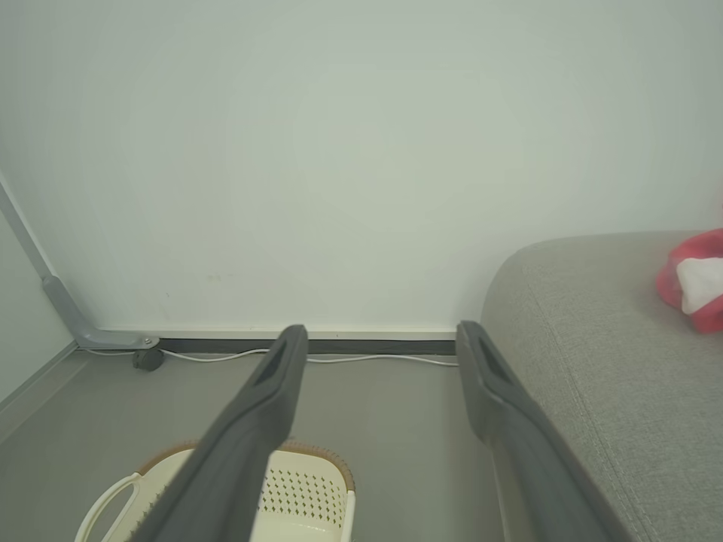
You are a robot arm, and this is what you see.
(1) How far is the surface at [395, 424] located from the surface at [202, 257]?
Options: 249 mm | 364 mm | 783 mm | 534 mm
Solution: 534 mm
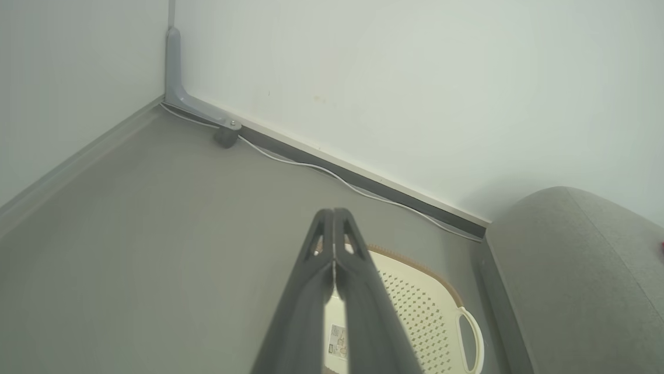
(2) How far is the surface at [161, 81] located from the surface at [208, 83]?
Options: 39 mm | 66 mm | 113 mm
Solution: 113 mm
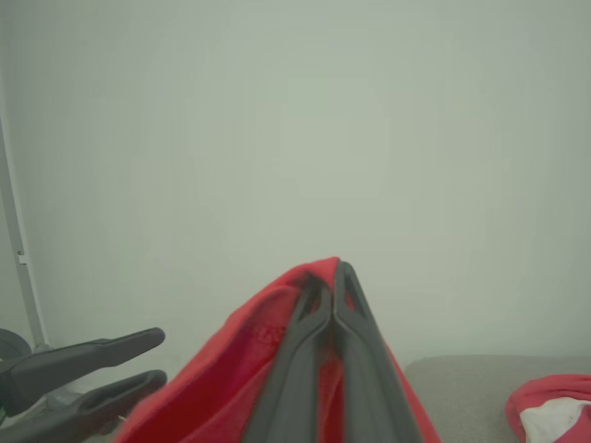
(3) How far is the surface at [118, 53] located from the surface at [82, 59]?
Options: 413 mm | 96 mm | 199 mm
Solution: 96 mm
